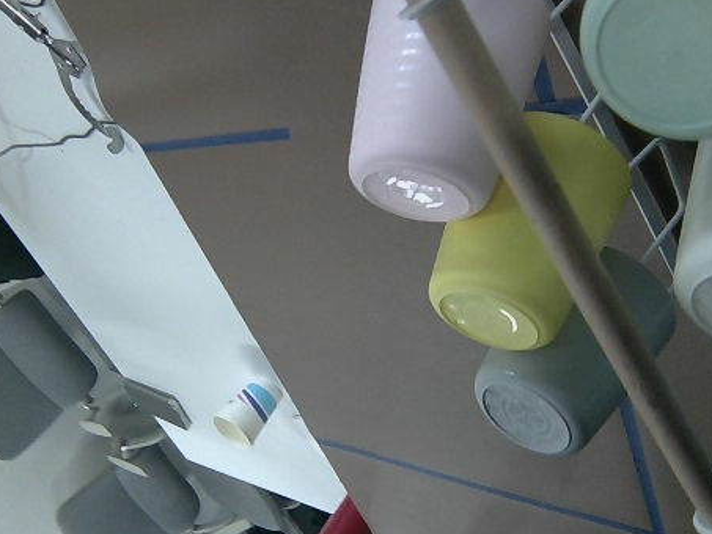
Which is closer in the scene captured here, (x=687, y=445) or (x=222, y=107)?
(x=687, y=445)

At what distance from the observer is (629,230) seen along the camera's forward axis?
435 millimetres

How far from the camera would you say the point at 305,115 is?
52.5 cm

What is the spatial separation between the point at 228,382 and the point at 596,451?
712mm

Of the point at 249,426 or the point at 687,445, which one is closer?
the point at 687,445

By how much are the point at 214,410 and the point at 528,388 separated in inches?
41.21

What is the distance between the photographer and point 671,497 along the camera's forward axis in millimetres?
572

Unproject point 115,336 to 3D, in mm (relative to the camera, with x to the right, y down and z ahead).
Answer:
(-442, 129, 1335)

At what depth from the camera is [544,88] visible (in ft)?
1.334

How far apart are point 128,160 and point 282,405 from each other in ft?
1.438

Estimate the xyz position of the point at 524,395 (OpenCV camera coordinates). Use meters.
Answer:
(0.075, 0.057, 0.324)

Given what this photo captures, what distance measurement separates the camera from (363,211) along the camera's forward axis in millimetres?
557

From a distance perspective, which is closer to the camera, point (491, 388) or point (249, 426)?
point (491, 388)

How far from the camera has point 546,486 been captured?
0.659m

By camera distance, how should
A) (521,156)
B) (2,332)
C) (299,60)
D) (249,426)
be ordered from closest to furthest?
(521,156)
(299,60)
(249,426)
(2,332)

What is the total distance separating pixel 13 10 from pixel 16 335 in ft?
5.846

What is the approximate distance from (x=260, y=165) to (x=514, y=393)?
0.333 m

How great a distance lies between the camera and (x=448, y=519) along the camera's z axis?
2.669ft

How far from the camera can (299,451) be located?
3.900 ft

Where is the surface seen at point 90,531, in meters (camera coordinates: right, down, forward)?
(-0.952, 0.949, 2.574)

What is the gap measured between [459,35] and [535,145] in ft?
0.136

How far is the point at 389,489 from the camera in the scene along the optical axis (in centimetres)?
84.8

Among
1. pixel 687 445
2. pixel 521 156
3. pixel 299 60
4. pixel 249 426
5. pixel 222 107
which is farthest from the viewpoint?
pixel 249 426
